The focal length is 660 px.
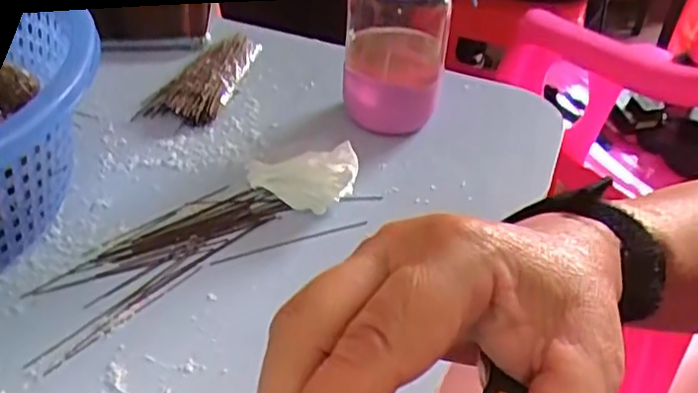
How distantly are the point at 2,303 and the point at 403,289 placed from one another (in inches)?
10.69

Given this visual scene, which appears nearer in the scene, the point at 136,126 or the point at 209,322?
the point at 209,322

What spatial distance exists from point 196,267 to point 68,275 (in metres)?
0.070

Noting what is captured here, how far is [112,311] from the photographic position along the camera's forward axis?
350mm

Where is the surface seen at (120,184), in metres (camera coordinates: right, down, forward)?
(-0.150, -0.008, 0.429)

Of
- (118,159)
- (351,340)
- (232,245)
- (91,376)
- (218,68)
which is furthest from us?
(218,68)

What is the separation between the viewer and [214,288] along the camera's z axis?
367 millimetres

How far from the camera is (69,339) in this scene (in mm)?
337

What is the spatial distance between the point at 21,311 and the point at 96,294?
3.9 cm

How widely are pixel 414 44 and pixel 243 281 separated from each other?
210 mm

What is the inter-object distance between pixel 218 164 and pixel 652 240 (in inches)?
11.19

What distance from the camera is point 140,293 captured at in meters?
0.362

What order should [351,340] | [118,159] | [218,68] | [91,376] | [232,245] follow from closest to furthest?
[351,340], [91,376], [232,245], [118,159], [218,68]

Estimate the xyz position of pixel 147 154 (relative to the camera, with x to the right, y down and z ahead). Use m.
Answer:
(-0.139, -0.029, 0.451)

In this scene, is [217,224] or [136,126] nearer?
[217,224]

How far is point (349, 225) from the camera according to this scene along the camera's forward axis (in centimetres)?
40.8

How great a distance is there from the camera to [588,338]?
0.184m

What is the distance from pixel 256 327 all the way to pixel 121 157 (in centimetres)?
17.3

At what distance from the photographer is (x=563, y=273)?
193 mm

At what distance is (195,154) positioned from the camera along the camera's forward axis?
45.3 cm

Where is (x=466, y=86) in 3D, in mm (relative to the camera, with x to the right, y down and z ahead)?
(93, -88, 522)

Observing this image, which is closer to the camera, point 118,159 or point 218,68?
point 118,159

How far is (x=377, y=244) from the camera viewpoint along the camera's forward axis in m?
0.200
